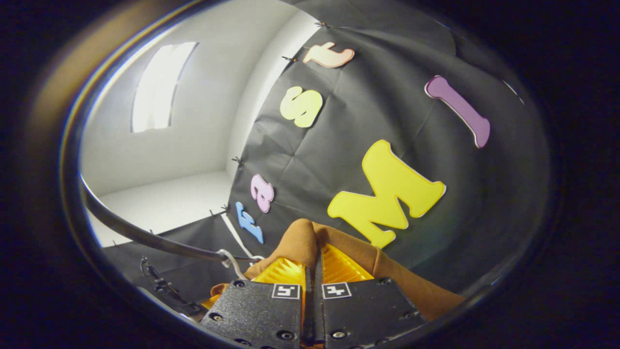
The estimated depth of the brown jacket near (x=310, y=237) from the camera is 13.1 cm.
In camera coordinates, the spot at pixel (x=355, y=266) has a depth of 9.3 cm.
Measured point to point, the brown jacket near (x=310, y=237) and the spot at pixel (x=287, y=264) are 3.7 cm apart.
Measured from the camera, the closer of the spot at pixel (x=344, y=169) and the spot at pixel (x=393, y=134) is the spot at pixel (x=393, y=134).
Comparing the spot at pixel (x=287, y=264) and the spot at pixel (x=345, y=117), the smaller distance from the camera belongs to the spot at pixel (x=287, y=264).
The distance between the lens and the spot at pixel (x=212, y=133) is 173.6 cm.
The distance from the camera to the spot at pixel (x=374, y=212) comes out to 46.9 cm.
Going straight from the spot at pixel (x=212, y=133) to the spot at pixel (x=344, y=169) covers 200.0 cm.
